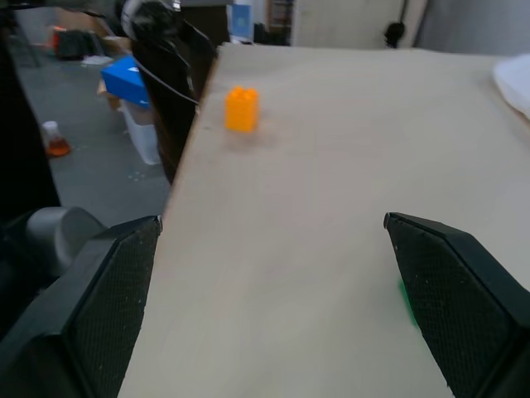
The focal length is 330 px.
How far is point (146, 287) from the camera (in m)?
0.088
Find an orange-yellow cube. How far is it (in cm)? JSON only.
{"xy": [242, 105], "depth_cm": 36.3}
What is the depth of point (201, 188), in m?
0.295
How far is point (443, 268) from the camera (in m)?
0.073
